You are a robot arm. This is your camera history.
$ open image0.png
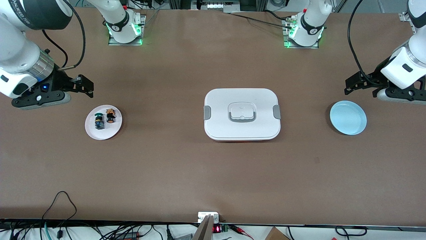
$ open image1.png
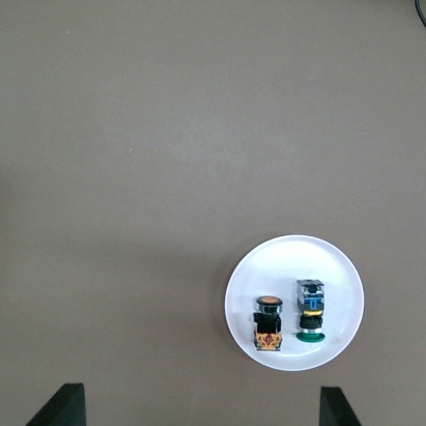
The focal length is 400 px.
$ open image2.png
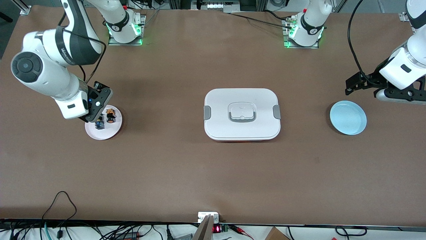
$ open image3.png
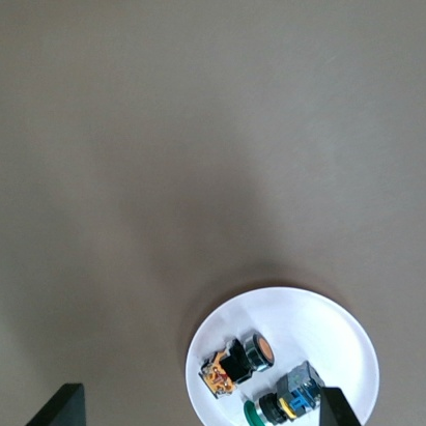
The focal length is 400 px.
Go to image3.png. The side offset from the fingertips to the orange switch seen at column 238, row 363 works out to 1.8 cm to the right.
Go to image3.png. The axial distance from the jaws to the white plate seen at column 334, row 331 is 21.3 cm.
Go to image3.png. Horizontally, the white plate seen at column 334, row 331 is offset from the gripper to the right.
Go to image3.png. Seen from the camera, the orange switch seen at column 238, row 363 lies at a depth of 37.1 cm.
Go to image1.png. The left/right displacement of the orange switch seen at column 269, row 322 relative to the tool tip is 6.1 cm to the right.
